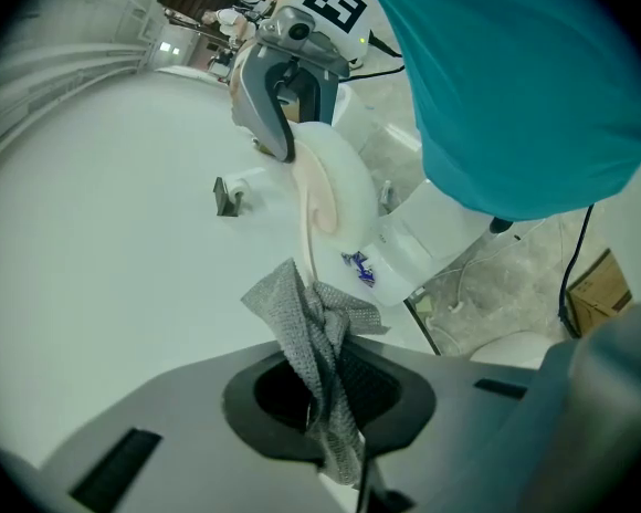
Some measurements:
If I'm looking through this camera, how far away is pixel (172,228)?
0.497 m
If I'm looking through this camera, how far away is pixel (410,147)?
1.082 m
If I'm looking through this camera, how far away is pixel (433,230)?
0.698 m
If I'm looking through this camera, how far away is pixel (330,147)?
0.109 m
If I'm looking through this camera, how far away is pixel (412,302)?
1.138 m
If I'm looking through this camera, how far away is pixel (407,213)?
0.787 m
